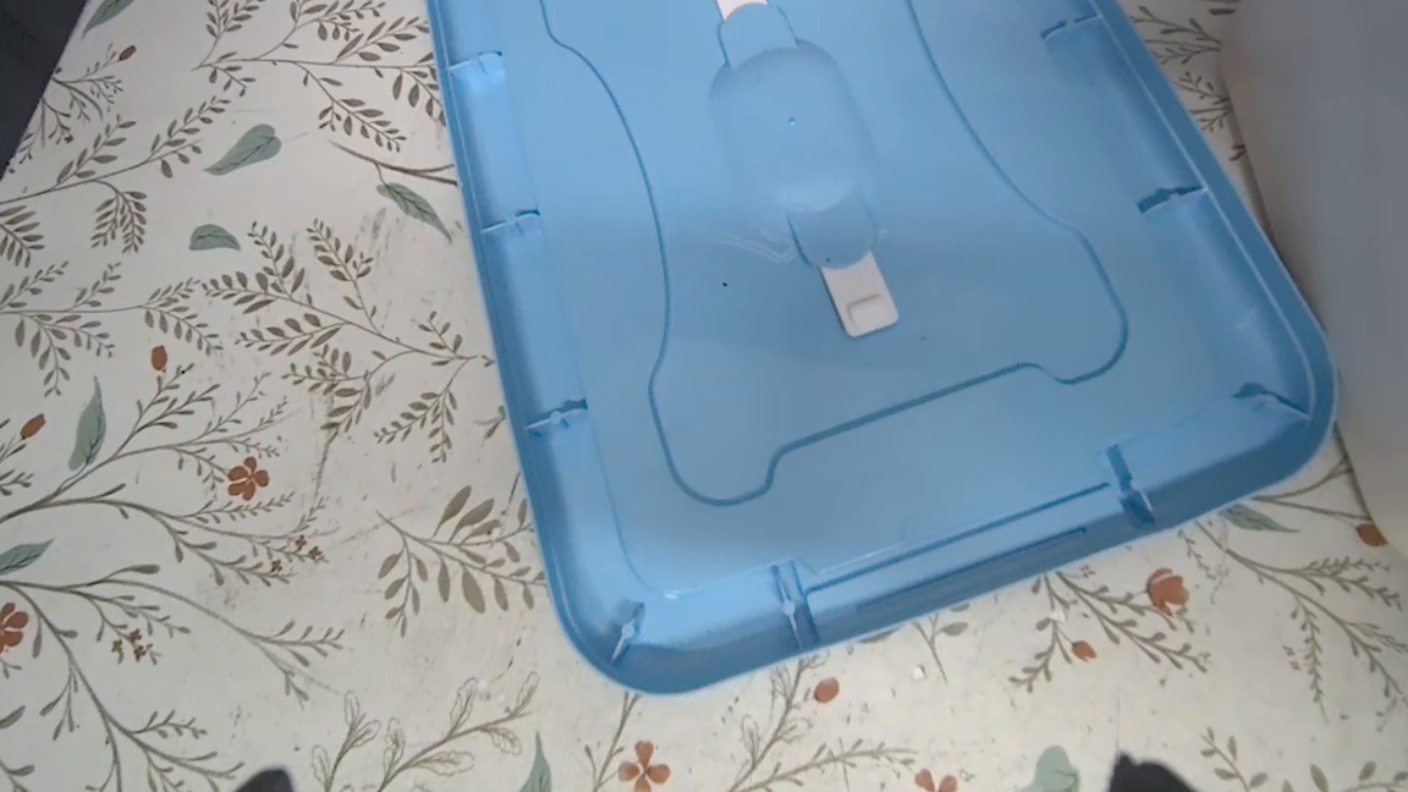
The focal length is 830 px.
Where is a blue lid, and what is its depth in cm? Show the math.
Position in the image: (991, 182)
Opposite edges: (488, 315), (1163, 75)
Span in pixels = sqrt((1163 - 488)^2 + (315 - 75)^2) = 716 px
Actual span: about 25.3 cm
Distance from the camera = focal length * actual span / span in pixels = 830 * 25.3 / 716 = 29.3 cm
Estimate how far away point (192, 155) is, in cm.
34.6
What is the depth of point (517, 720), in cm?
25.1
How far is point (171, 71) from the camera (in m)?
0.364
